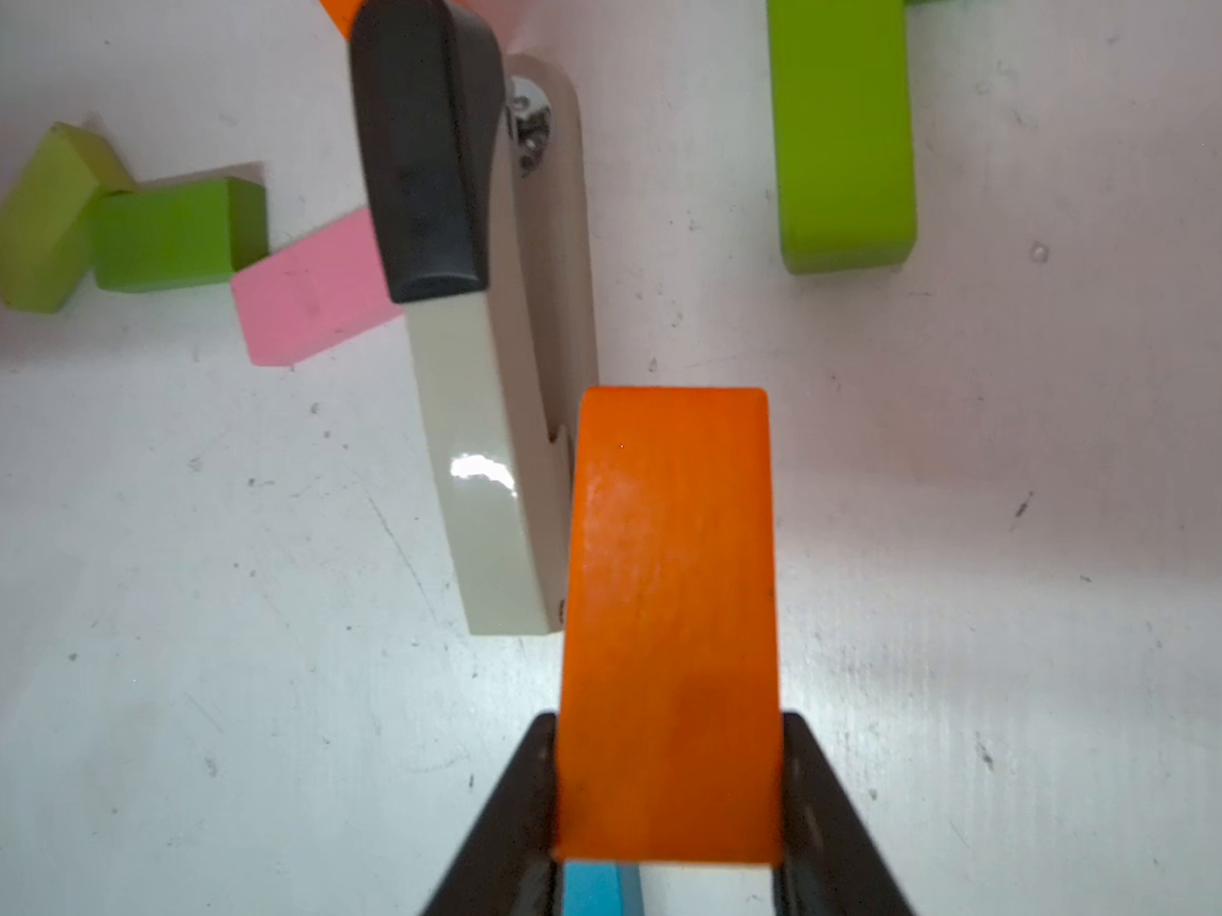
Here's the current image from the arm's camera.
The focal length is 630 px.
max dimension of the lime brick seen at <32, 247> (mm) = 68
the lime brick seen at <32, 247> width (real) (mm) = 34
the orange block seen at <668, 754> width (real) (mm) = 30
more distant: the green block seen at <836, 2> or the orange block seen at <668, 754> = green block
the lime brick seen at <32, 247> distance from the orange block seen at <668, 754> (mm) = 290
